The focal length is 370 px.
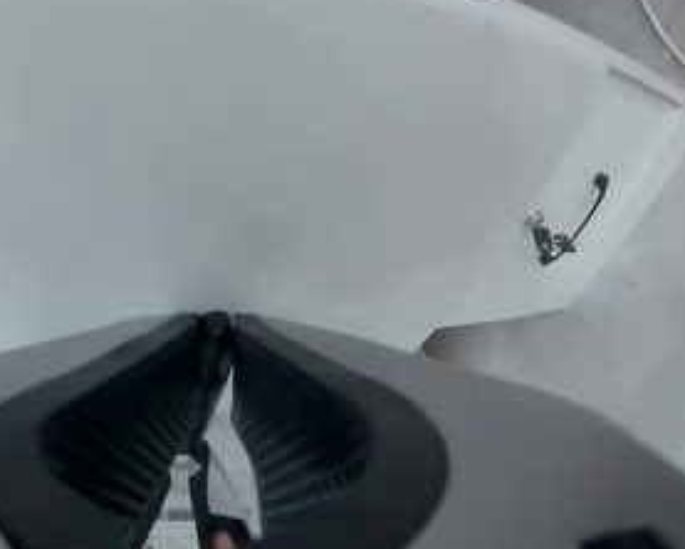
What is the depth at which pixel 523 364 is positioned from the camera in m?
0.661

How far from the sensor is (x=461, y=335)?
76.0 cm

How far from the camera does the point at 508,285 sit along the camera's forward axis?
1.444 ft

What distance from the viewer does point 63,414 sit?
0.053 metres

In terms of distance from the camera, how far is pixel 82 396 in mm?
58

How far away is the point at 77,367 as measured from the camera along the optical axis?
0.065 meters
